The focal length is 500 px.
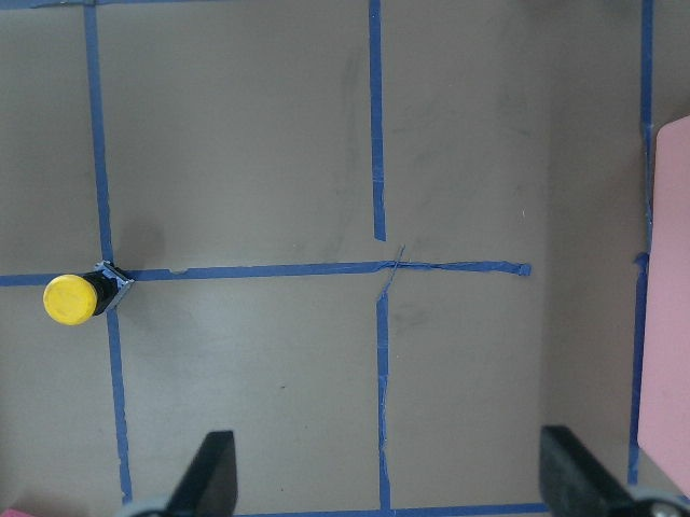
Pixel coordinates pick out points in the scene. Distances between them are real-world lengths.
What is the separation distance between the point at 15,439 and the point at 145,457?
0.410 feet

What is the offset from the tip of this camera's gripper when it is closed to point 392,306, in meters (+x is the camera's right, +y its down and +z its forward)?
(0.030, -0.014, 0.300)

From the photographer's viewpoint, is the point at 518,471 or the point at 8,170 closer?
the point at 8,170

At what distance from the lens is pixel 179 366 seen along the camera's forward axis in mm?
466

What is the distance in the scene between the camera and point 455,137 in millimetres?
444

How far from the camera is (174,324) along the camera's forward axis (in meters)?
0.462

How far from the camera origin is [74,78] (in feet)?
1.431

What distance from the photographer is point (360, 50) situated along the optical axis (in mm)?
436

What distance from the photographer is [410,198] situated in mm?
450

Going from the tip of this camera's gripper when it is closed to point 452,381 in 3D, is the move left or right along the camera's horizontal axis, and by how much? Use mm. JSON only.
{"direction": "right", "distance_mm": 86}

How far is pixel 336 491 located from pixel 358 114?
1.158 ft

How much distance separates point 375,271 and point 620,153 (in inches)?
9.56

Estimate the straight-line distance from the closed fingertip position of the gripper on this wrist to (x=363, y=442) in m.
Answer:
0.335

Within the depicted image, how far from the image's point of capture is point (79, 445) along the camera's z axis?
0.475 metres

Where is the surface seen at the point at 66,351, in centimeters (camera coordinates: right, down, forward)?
(-26.1, 8.7, 46.4)

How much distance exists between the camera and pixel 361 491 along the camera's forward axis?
0.480 meters

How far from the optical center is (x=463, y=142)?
445 mm

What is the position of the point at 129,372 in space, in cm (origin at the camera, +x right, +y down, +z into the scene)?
(-20.2, 10.6, 46.6)

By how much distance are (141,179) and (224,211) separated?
78mm

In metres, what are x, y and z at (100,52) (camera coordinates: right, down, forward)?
(-0.214, -0.179, 0.434)

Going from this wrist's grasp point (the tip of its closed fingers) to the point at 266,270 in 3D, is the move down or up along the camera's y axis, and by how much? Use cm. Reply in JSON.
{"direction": "up", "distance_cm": 4.6}

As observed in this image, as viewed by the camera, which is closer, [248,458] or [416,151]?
[416,151]

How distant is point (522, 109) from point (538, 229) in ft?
0.355

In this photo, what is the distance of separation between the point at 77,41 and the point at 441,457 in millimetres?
499
